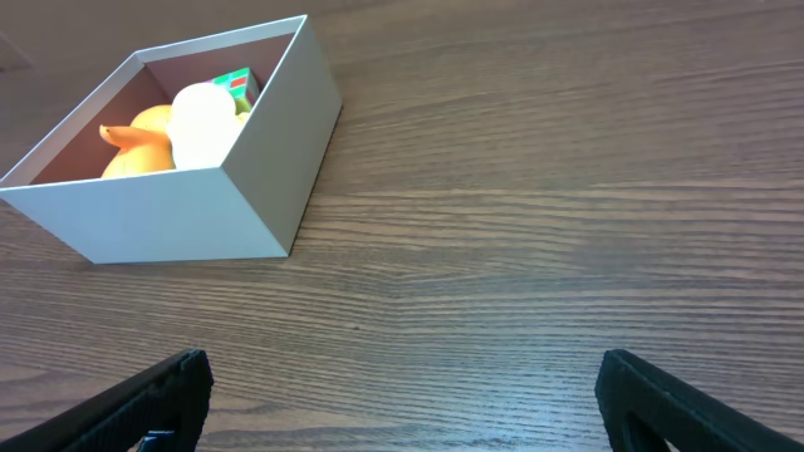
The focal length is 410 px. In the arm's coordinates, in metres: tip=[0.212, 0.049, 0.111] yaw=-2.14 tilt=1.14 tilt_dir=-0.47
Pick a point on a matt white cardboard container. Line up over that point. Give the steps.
Matt white cardboard container: at (258, 163)
Going straight down, the gripper lands: below the picture
Error right in the picture ≈ -0.107 m
Error up in the picture ≈ 0.164 m
Picture right, in the arm's axes = (cos(yaw), sin(yaw)) = (cos(-2.14), sin(-2.14)) = (-0.539, -0.842)
Picture up, in the arm's axes = (-sin(yaw), cos(yaw)) = (0.842, -0.539)
Move = error right · picture right + error up · picture up = -0.107 · (-0.539, -0.842) + 0.164 · (0.842, -0.539) = (0.196, 0.002) m
New position = tip + move = (0.212, 0.049) + (0.196, 0.002) = (0.408, 0.051) m
Distance to move = √(0.196² + 0.002²) = 0.196 m
Lined up before the move (within 0.02 m)? 0.196 ≥ 0.02, so no
